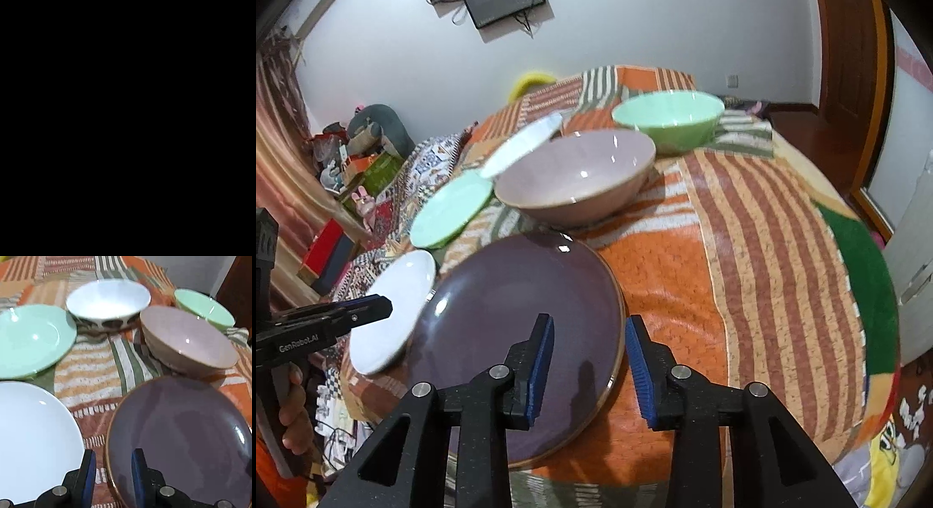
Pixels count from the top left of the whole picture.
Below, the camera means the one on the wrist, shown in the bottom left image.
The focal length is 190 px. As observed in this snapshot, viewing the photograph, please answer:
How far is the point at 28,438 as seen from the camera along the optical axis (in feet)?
0.587

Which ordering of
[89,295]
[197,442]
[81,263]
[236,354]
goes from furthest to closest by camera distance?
[81,263] > [89,295] > [236,354] > [197,442]

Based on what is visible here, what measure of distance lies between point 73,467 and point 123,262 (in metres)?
0.686

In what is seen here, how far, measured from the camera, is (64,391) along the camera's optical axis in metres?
0.225

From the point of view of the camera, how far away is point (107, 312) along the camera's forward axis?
35.0 centimetres

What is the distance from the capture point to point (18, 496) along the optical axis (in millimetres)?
138

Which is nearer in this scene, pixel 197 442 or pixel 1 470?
pixel 1 470

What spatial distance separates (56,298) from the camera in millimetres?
375

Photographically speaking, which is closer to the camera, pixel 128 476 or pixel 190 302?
pixel 128 476

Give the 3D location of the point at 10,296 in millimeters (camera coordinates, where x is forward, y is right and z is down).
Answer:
(425, -316, -254)

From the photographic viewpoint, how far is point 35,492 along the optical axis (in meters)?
0.144

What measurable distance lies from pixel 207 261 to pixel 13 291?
2.092 meters

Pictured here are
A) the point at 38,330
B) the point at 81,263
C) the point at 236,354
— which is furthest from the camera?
the point at 81,263

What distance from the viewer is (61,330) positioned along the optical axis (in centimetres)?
30.0

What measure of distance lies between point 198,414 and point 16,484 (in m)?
0.220

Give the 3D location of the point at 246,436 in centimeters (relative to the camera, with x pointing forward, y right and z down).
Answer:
(20.7, 15.8, 6.5)

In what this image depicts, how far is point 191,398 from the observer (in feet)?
0.743

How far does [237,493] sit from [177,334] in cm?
25.2

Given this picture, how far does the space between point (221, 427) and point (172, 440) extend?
2.91 inches

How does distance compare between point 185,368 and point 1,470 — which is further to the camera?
point 185,368

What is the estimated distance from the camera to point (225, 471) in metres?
0.179

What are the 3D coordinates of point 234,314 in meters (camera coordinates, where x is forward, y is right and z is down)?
(1.869, 1.253, -0.822)

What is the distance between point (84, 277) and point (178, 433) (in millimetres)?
496
